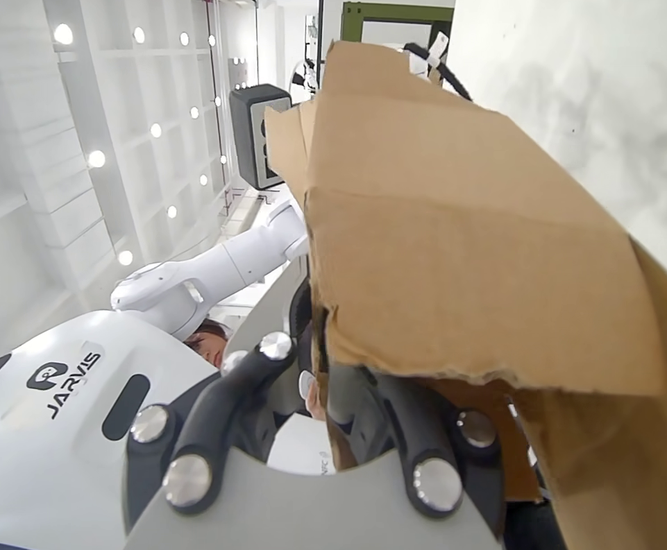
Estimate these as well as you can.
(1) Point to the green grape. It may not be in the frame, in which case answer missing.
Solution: missing
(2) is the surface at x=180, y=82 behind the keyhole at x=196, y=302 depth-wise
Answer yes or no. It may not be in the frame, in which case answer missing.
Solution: missing
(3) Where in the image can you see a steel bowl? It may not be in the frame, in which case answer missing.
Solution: missing
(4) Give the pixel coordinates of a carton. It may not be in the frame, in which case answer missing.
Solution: x=449, y=248
